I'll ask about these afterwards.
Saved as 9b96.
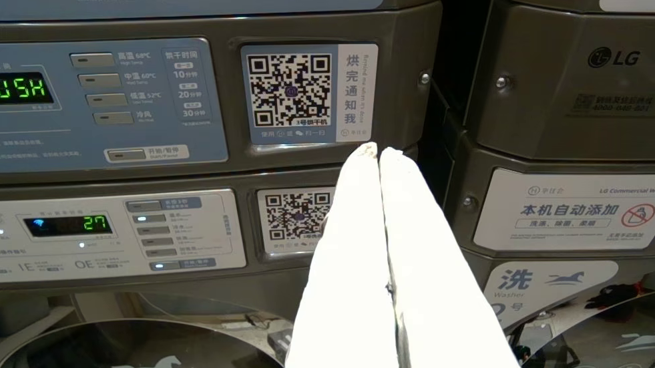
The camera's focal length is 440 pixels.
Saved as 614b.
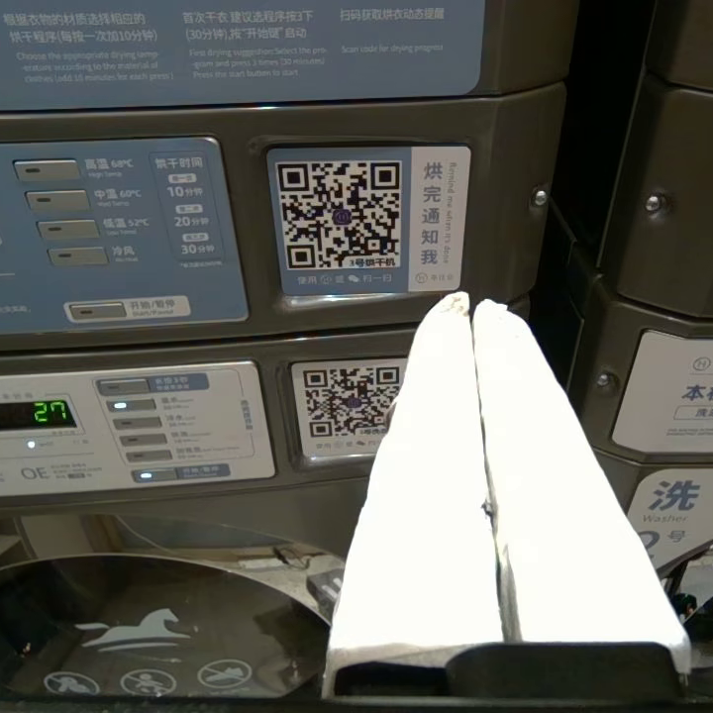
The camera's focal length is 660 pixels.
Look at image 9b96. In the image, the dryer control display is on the left.
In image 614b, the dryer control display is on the left.
